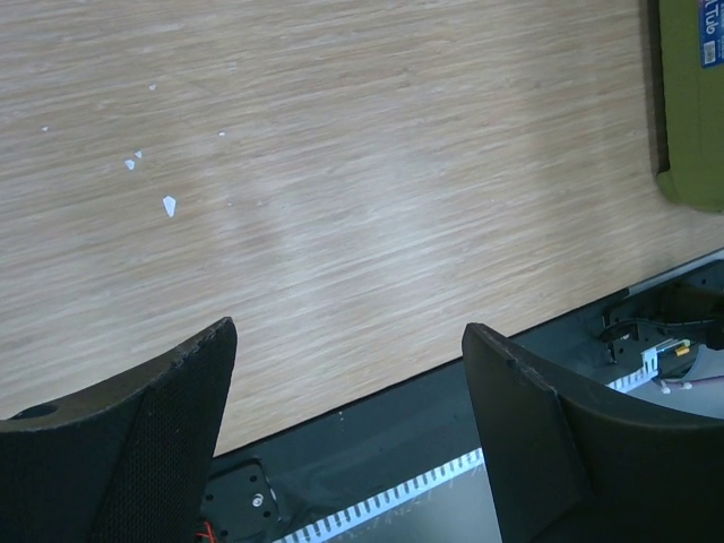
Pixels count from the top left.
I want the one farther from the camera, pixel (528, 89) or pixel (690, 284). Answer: pixel (690, 284)
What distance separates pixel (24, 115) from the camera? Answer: 31.6 cm
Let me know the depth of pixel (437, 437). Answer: 46.5 cm
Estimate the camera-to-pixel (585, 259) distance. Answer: 49.6 cm
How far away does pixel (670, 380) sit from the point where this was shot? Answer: 56.6 cm
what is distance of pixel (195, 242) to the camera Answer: 36.6 cm
